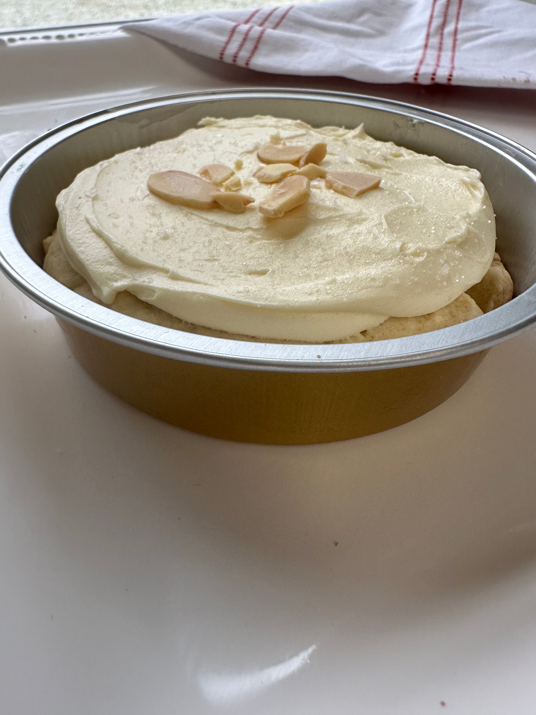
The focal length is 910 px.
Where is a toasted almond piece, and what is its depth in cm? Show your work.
Location: (182, 189)
Edge pixels: (147, 180), (215, 202)
Apparent size = √((215 − 147)² + (202 − 180)²) = 71 px
Actual size ≈ 1.7 cm
Depth = focal length × actual size / apparent size = 910 × 1.7 / 71 = 21.8 cm
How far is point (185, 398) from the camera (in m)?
0.19
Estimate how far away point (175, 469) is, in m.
0.19
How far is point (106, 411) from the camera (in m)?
0.20
